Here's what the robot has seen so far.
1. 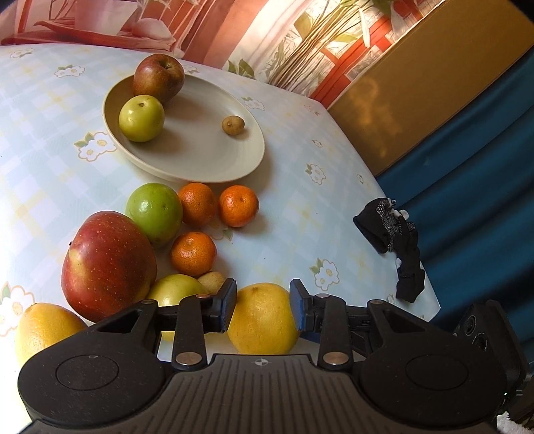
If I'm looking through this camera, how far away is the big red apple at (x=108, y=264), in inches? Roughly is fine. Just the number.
4
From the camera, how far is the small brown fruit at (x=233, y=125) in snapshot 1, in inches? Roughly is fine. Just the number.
11
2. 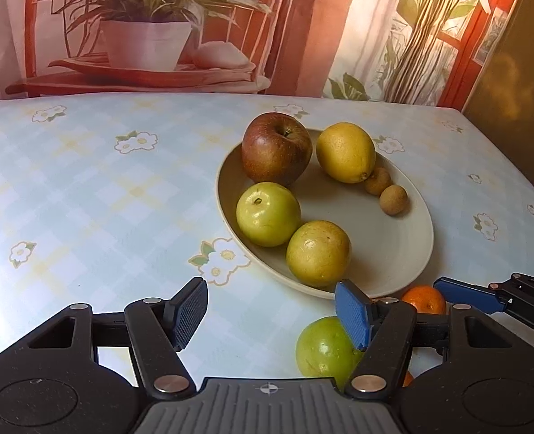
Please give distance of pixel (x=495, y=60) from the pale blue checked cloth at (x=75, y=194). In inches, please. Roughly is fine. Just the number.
33
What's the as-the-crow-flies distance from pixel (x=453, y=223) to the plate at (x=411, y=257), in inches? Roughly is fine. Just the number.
4
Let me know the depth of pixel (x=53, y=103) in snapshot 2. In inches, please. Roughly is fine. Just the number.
13
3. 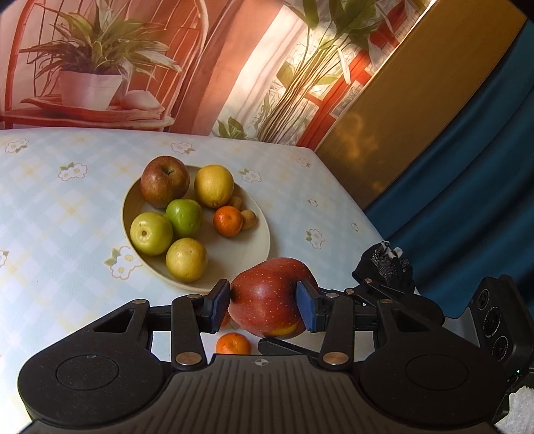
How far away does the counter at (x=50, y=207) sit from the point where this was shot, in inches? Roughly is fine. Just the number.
9
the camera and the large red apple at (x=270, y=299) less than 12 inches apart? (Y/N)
Y.
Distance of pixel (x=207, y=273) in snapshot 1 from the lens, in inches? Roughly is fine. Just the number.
7
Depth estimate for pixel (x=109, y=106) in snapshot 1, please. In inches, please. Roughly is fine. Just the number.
8
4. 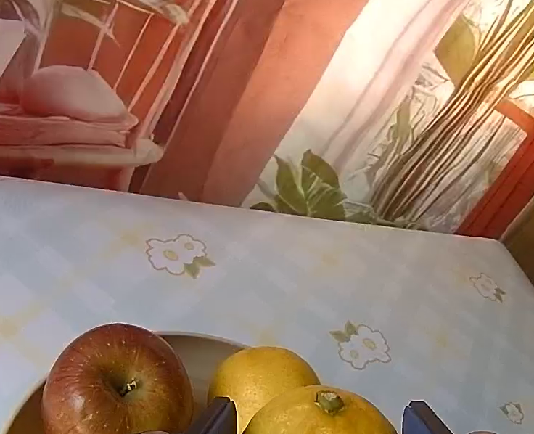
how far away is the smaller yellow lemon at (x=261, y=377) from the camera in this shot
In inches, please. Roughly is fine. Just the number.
9
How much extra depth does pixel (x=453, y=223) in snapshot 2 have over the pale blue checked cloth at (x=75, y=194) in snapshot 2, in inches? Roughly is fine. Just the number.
3
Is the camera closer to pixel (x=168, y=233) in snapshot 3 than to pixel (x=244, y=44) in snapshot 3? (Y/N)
Y.
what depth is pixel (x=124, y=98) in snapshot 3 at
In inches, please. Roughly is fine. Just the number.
16
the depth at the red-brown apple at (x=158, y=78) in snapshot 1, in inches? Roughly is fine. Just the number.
8
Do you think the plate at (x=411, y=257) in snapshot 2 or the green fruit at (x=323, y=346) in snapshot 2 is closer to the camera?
green fruit
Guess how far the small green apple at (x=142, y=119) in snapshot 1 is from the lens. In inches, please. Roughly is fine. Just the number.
8
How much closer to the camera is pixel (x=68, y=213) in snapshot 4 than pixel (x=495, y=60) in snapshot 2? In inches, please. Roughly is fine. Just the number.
10
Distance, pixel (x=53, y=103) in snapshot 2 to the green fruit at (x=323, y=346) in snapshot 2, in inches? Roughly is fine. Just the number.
16
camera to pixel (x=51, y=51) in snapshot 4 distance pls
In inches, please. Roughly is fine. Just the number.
15
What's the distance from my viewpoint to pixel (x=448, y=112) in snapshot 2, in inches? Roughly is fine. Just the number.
22
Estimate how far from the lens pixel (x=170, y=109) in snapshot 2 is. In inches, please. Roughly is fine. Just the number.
15
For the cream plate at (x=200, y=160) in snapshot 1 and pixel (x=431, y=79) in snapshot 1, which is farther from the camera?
pixel (x=431, y=79) in snapshot 1
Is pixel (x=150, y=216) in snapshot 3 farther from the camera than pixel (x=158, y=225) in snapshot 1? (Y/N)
Y.
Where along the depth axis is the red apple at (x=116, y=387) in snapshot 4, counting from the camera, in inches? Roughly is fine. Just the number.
8
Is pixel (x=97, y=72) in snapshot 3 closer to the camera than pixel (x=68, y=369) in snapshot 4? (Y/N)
N.
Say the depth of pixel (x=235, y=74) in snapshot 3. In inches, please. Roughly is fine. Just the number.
19
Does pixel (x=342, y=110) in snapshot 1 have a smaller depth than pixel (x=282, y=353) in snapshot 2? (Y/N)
N.
